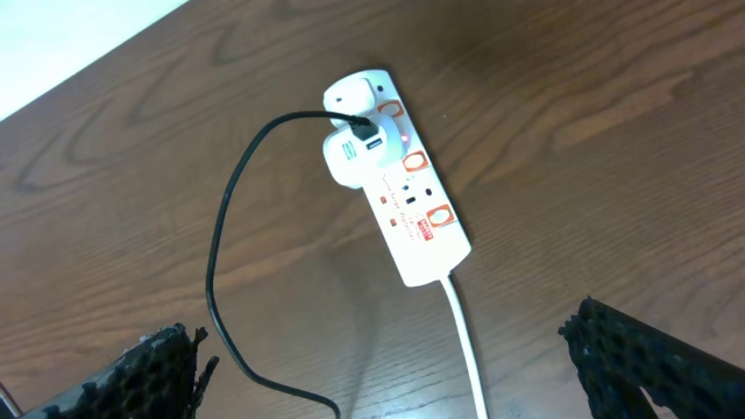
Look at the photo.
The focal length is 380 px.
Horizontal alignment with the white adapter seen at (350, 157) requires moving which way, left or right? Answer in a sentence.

To center on the white adapter seen at (350, 157), the arm must translate left.

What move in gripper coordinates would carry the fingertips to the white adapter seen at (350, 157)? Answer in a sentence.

In the end effector's own frame, reaching the white adapter seen at (350, 157) takes a move of 17 mm left, 23 mm down and 235 mm forward.

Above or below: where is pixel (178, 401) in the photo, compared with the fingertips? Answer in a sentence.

Pixel (178, 401) appears below the fingertips in the photo.

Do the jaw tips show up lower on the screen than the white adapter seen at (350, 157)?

Yes.

